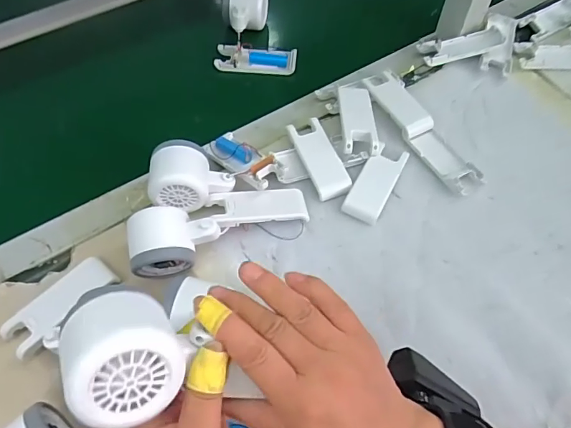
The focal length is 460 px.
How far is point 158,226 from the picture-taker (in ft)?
1.37

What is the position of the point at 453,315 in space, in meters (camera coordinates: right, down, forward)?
(0.155, 0.094, 0.421)

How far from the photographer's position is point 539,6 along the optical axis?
0.61 metres

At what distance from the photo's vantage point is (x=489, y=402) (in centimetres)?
39.1

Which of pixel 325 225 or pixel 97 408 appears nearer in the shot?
pixel 97 408

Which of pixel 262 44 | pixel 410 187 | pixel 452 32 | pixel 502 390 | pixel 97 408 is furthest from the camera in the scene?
pixel 262 44

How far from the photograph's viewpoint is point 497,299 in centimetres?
42.9

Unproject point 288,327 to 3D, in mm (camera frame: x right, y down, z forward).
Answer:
(2, 65, 264)

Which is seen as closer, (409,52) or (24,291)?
(24,291)

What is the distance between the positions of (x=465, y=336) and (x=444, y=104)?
11.07 inches

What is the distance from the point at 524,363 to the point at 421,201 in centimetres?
17.9

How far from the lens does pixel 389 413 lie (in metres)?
0.27

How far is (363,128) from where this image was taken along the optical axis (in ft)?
1.65

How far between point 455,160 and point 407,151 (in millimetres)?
53

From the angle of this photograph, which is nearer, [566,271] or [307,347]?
[307,347]

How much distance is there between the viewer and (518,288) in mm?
433

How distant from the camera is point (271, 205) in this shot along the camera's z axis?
1.520ft

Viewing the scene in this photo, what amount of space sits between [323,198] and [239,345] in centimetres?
25.2

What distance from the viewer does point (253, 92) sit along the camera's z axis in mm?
855

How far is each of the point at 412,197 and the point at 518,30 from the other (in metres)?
0.30

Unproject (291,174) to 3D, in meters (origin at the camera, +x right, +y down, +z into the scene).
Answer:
(0.007, -0.043, 0.501)

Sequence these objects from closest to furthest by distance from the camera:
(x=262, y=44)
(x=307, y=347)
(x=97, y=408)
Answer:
(x=97, y=408) < (x=307, y=347) < (x=262, y=44)

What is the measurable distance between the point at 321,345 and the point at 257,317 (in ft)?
0.13
